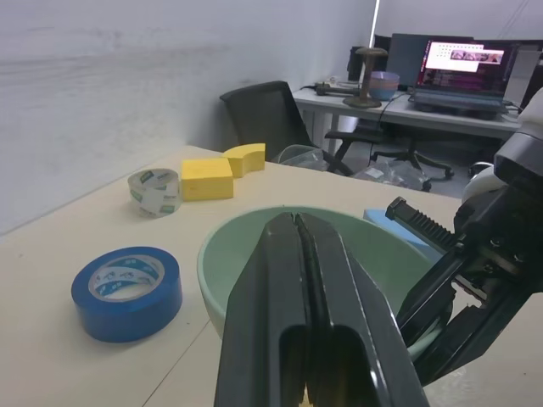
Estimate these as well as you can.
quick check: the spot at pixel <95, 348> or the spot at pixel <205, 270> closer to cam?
the spot at pixel <205, 270>
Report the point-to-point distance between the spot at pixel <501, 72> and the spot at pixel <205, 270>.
1524 mm
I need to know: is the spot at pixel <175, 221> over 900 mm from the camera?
no
